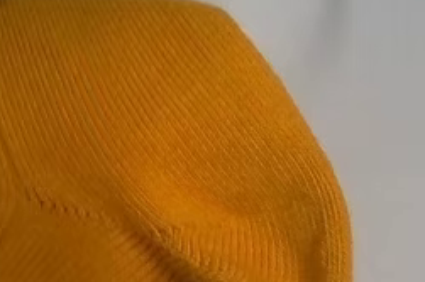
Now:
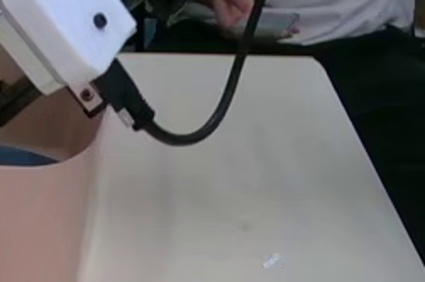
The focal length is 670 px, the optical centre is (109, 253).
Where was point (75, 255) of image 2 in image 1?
out of view
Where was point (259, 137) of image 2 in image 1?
out of view
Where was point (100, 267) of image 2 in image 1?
out of view
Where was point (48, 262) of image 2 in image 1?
out of view
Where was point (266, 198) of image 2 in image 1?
out of view
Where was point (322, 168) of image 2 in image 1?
out of view
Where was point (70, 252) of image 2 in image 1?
out of view
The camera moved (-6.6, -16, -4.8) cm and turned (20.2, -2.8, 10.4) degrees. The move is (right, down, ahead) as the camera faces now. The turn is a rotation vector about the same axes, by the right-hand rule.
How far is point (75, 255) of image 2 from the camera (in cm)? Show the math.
Match in image 1: out of view, so can't triangulate
Depth by eye ≈ 34.2 cm
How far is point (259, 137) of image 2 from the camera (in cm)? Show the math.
Match in image 1: out of view, so can't triangulate
Depth by eye ≈ 48.3 cm
